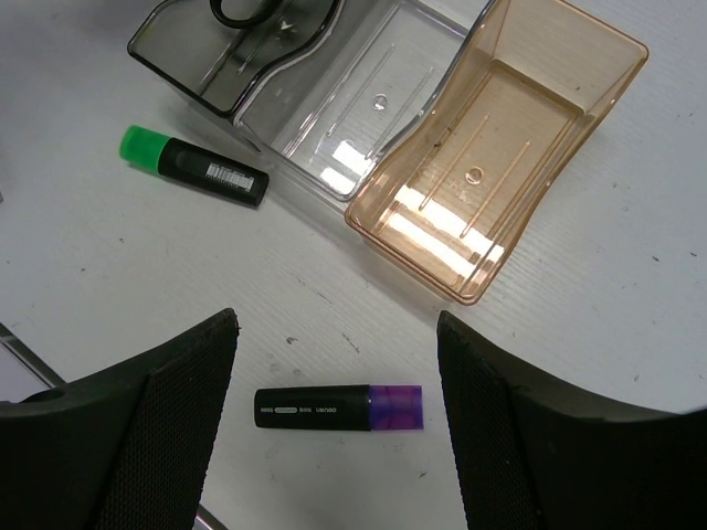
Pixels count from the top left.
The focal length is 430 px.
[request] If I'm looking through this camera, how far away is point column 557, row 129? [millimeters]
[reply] ~278 mm.
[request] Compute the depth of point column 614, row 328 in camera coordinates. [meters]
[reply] ~0.262 m.
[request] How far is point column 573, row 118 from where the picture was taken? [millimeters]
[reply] ~278 mm.
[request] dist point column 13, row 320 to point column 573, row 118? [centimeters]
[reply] ~41.0 cm.
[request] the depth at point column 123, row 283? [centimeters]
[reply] ~30.1 cm.
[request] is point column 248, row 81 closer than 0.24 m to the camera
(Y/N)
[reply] N.
